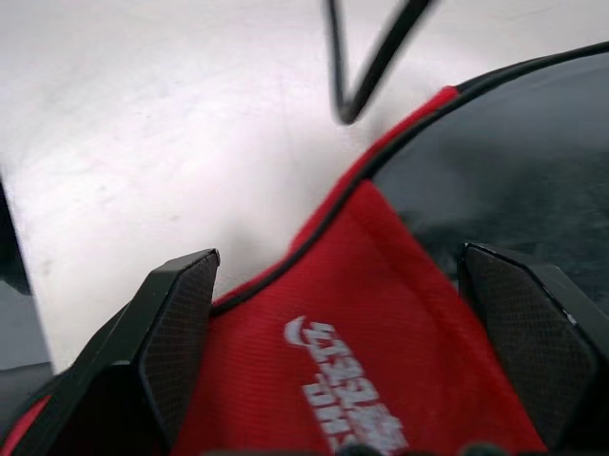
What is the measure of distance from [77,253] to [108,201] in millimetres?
21

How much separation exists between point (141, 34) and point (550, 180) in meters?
0.18

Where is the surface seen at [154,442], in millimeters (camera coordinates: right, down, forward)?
(-26, 38, 66)

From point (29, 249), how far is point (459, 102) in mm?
150

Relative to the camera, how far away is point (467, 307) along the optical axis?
3.62 inches

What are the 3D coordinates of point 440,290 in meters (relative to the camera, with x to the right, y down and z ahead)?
(0.036, 0.016, 0.097)

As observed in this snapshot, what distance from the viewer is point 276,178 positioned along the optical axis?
0.13 metres

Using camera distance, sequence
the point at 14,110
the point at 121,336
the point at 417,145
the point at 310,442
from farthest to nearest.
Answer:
the point at 14,110 → the point at 417,145 → the point at 310,442 → the point at 121,336

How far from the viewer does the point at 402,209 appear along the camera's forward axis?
0.11 metres

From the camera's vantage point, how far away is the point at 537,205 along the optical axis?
104 mm

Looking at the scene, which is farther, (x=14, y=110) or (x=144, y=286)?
(x=14, y=110)

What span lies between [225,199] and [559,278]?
99mm

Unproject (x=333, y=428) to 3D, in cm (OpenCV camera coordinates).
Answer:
(0.7, 4.7, 8.6)

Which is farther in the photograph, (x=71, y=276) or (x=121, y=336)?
(x=71, y=276)

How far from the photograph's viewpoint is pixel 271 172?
13.3 centimetres

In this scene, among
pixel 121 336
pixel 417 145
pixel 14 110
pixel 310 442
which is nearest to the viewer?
pixel 121 336

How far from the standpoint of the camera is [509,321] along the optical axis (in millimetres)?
79

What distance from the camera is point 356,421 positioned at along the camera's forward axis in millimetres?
84

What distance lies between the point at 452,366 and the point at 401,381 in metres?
0.01

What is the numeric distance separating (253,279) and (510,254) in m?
0.07

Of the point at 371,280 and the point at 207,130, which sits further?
the point at 207,130

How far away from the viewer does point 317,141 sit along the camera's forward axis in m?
0.14

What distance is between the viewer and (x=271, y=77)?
0.506 feet
